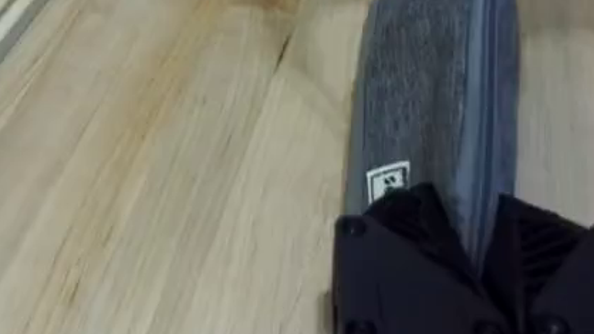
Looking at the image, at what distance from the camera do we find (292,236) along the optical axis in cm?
25.7

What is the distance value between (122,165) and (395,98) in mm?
152

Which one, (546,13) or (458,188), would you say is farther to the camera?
(546,13)

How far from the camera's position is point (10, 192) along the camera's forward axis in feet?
0.91

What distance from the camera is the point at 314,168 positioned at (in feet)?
0.91

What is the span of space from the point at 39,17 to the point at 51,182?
0.13 m

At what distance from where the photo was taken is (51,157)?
287mm

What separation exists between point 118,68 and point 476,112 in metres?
0.22

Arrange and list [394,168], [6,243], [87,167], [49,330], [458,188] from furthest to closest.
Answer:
[87,167]
[6,243]
[49,330]
[394,168]
[458,188]

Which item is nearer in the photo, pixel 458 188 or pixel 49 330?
pixel 458 188

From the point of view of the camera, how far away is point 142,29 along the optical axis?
1.089 feet

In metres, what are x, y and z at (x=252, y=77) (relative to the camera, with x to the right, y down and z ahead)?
(-0.026, -0.053, 0.309)

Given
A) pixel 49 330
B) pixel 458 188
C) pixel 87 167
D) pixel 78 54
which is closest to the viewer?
pixel 458 188

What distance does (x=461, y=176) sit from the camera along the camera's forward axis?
0.584ft

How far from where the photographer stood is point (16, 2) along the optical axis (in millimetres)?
336

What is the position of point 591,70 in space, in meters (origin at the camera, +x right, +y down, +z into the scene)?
(0.179, -0.058, 0.303)

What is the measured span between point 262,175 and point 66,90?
0.430ft

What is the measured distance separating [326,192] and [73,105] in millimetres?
155

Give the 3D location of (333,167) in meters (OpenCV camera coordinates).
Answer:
(0.020, 0.000, 0.276)

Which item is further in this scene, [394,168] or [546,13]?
[546,13]

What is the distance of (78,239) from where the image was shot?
0.26 metres

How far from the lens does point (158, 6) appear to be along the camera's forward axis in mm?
342

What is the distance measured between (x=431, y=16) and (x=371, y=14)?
0.09 m
